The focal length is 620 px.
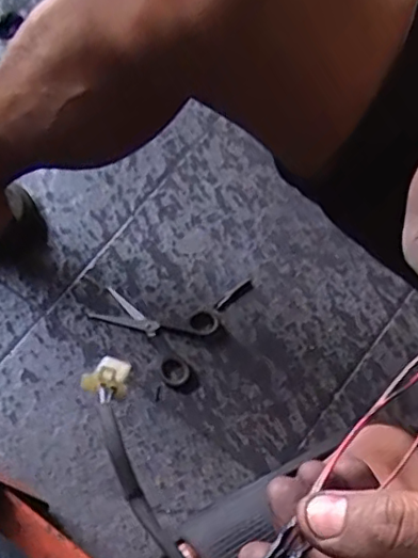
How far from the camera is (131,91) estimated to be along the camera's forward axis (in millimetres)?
442

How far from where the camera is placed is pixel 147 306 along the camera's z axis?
66.5cm

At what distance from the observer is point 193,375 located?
2.074 feet

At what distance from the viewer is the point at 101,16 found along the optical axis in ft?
1.313

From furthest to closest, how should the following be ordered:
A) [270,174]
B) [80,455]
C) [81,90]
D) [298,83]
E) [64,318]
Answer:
[270,174], [64,318], [80,455], [81,90], [298,83]

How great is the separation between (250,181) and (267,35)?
1.243ft

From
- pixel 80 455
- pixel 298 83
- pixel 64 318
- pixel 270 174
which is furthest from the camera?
pixel 270 174

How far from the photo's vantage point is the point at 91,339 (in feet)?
2.135

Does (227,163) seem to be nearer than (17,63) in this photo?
No

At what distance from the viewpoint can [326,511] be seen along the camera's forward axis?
0.197 meters

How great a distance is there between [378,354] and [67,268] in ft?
1.128

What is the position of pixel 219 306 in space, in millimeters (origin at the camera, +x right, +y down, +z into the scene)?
(11, 32, 666)

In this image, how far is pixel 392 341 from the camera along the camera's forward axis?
2.145 feet

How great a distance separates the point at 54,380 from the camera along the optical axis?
24.72 inches

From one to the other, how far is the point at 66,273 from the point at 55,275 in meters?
0.012

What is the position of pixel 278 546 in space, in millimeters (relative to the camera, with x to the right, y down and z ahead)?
(25, 94, 206)

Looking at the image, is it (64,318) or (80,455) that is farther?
(64,318)

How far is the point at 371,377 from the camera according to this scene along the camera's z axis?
63.7cm

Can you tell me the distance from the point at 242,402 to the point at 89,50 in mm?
353

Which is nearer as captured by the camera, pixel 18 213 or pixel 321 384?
pixel 321 384

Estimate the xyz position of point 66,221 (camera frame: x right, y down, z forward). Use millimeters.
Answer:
(-160, -61, 709)

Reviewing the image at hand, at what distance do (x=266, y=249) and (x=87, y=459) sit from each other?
0.972ft

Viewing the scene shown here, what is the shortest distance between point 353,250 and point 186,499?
1.063 ft
